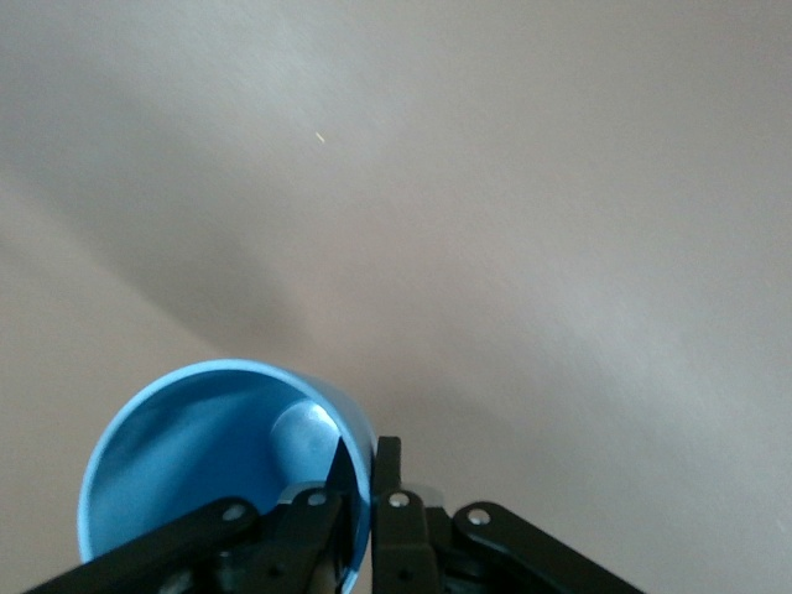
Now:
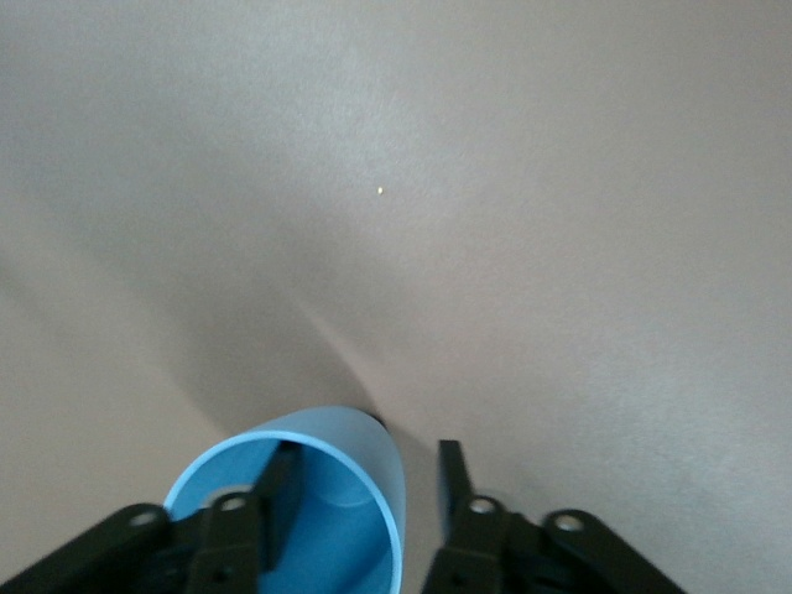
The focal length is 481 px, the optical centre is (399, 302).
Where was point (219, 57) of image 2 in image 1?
[163, 26]
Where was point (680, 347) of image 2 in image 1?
[555, 238]
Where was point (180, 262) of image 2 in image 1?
[157, 211]
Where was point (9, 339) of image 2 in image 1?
[12, 292]
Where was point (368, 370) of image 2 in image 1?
[326, 282]
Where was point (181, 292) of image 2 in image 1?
[162, 236]
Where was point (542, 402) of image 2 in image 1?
[460, 290]
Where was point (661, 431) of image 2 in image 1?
[546, 301]
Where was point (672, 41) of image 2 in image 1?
out of view
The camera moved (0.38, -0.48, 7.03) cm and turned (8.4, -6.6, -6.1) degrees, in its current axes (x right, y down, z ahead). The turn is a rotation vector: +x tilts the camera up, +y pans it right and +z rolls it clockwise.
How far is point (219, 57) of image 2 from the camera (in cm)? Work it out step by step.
Match in image 1: (163, 26)
Lens distortion: small
Corrected for the turn = (163, 26) rotated by (-8.4, 6.6, 6.1) degrees = (265, 105)
Disparity in y = 105 - 57 = 48 px
Pixels from centre = 105 - 302 = -197 px
Depth = (focal length · move down - pixels from centre · move ahead) / disparity = (481 · (-0.48) - (-197) · 7.03) / 48 = (-230.88 - (-1384.91)) / 48 = 1154.03 / 48 = 24.0 cm
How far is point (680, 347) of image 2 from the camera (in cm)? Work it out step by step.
Match in image 1: (555, 238)
Lens distortion: small
Corrected for the turn = (555, 238) rotated by (-8.4, 6.6, 6.1) degrees = (620, 328)
Disparity in x = 620 - 680 = -60 px
Pixels from centre = 620 - 399 = 221 px
Depth = (focal length · move right - pixels from centre · move ahead) / disparity = (481 · 0.38 - 221 · 7.03) / (-60) = (182.78 - 1553.63) / (-60) = -1370.85 / (-60) = 22.8 cm
